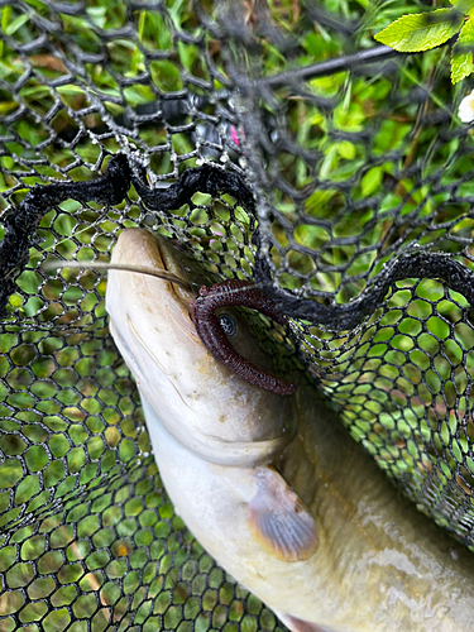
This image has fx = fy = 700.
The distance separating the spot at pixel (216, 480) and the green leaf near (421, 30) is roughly 24cm.
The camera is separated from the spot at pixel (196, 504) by 37cm.
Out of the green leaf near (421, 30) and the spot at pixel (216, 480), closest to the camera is the green leaf near (421, 30).
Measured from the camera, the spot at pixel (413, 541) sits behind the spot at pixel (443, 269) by 7cm.
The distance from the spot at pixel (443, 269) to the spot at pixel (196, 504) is 18cm.
